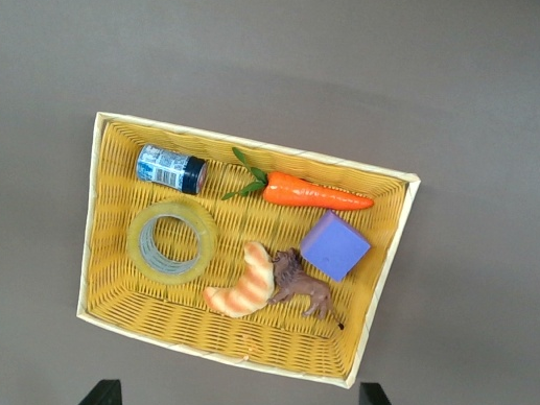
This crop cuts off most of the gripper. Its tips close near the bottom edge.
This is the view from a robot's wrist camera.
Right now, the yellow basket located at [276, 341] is 41.7 centimeters from the gripper tips.
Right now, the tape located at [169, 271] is 39.5 centimeters from the gripper tips.
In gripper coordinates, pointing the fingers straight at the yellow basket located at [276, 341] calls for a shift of 2.2 centimeters to the right and 12.4 centimeters down.
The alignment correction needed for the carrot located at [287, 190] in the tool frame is 3.5 centimeters to the right and 8.8 centimeters up.
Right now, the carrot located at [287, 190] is 37.5 centimeters from the gripper tips.
